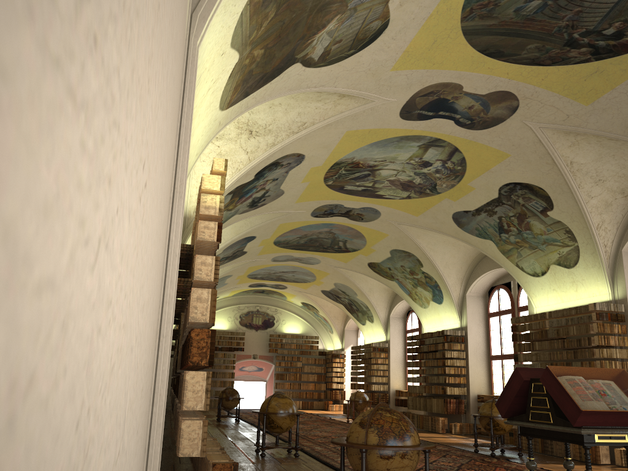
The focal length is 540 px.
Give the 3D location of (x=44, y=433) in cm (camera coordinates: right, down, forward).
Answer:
(-24, 17, 49)

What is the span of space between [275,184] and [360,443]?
916cm

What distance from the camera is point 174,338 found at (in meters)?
17.8

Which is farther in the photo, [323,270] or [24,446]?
[323,270]

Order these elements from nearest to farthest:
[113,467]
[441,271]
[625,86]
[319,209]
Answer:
[113,467]
[625,86]
[319,209]
[441,271]

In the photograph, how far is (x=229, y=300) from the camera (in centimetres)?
3694

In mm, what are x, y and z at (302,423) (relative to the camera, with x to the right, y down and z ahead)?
(-502, 7436, 22830)

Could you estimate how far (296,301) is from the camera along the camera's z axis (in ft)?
122

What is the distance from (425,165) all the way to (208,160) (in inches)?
244

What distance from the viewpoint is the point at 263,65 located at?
23.4ft

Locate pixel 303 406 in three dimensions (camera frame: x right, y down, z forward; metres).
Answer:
(-0.70, 10.38, 35.28)

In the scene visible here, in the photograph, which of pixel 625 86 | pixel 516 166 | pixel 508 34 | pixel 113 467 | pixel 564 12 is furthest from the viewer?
pixel 516 166

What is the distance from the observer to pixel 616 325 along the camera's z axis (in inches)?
534

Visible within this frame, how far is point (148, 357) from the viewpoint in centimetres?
262

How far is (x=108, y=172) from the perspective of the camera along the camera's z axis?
0.73 m

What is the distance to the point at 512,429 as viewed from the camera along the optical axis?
1584 cm

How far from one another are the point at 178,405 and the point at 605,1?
33.2 feet

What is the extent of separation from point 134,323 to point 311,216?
17.9m

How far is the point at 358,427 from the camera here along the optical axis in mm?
6485

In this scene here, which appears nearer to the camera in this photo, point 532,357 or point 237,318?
point 532,357

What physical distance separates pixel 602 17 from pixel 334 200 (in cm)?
1010

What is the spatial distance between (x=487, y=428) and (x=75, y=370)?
14990 mm
